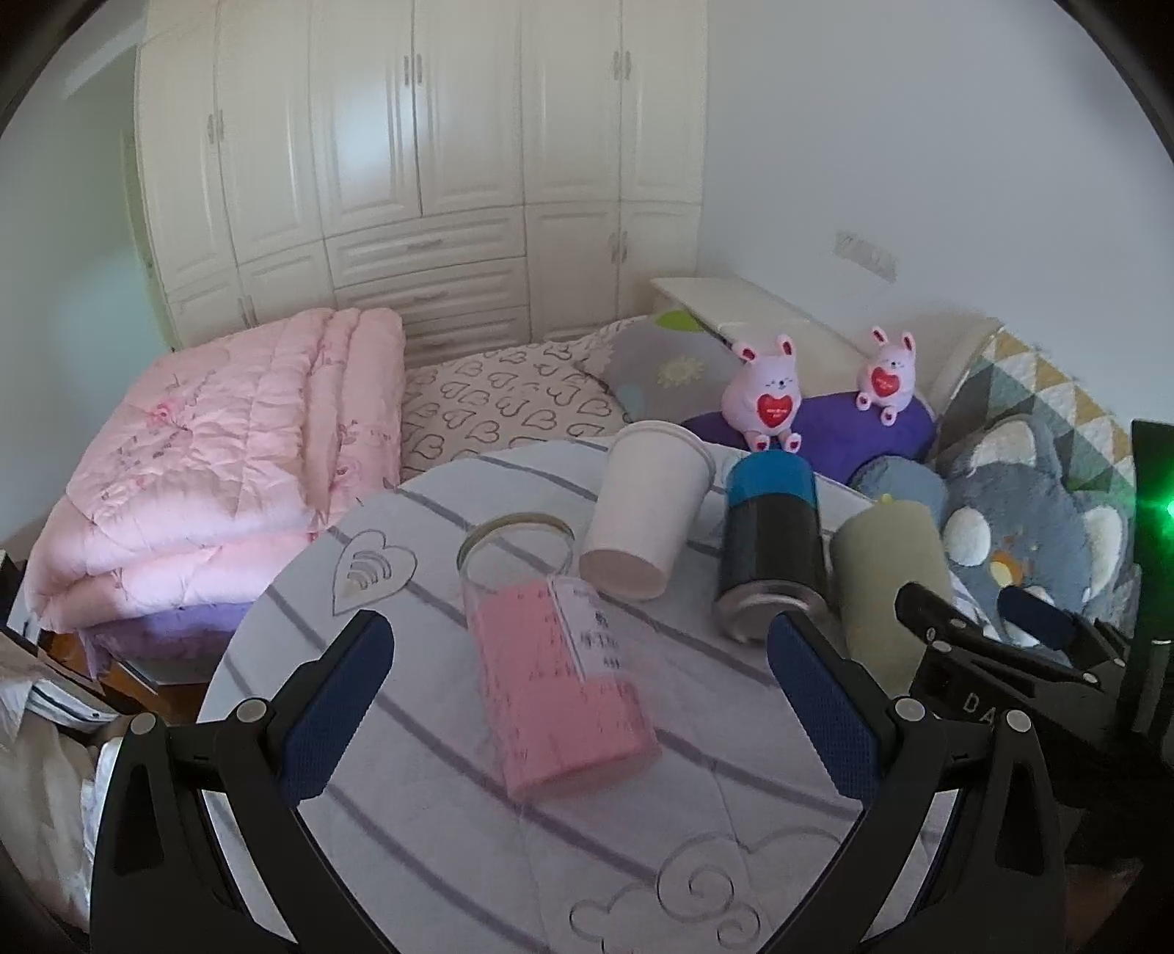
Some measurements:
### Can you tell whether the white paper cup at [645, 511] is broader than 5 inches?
No

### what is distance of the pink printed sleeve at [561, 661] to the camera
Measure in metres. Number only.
0.168

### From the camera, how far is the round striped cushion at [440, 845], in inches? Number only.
6.0

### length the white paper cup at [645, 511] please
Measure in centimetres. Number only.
10.9

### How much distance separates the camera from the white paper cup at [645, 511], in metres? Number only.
0.247

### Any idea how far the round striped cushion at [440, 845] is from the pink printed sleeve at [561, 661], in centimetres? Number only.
11.3

